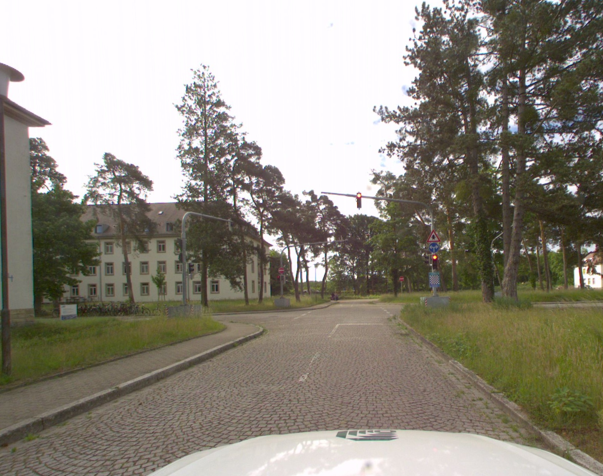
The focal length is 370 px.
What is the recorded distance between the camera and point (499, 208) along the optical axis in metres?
23.1

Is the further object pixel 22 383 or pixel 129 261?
pixel 129 261

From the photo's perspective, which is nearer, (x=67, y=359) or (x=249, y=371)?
(x=249, y=371)

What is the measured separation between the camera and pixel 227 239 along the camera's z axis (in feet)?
133

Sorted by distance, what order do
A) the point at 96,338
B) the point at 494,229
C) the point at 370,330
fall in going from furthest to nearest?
the point at 494,229, the point at 370,330, the point at 96,338

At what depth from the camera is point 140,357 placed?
377 inches

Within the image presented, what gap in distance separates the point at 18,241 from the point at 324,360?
22.5 meters

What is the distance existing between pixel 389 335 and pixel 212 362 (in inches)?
233

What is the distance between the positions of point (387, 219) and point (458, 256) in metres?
14.8

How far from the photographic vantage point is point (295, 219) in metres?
42.3

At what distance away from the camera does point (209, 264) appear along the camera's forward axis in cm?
3720

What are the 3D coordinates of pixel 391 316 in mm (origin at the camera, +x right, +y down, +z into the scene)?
(5610, 4699, 21562)

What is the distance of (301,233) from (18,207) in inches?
959

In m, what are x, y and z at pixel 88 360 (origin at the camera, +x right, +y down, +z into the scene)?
(-4.54, 2.70, 8.58)

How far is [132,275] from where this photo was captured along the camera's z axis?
218 ft

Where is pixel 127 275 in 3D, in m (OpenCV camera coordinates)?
(-22.98, 5.32, 54.28)

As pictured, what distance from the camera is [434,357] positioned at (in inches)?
324

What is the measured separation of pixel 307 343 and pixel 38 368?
6.15 m

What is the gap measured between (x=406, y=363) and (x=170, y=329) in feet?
28.3

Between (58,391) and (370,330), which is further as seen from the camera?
(370,330)

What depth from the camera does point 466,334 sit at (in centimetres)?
844

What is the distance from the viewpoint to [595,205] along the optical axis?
1955 centimetres

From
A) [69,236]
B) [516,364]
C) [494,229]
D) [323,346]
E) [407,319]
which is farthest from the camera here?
[494,229]
